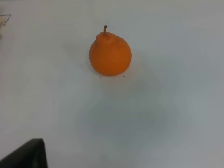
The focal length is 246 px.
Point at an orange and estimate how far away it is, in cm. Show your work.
Location: (110, 53)
Endpoints: (93, 42), (127, 69)
Span in pixels = sqrt((127 - 93)^2 + (69 - 42)^2) = 43 px
Real span ≈ 8.5 cm
Distance = focal length * real span / span in pixels = 246 * 8.5 / 43 = 48.6 cm
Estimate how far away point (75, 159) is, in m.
0.39
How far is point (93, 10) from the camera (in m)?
0.66
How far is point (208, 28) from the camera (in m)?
0.60
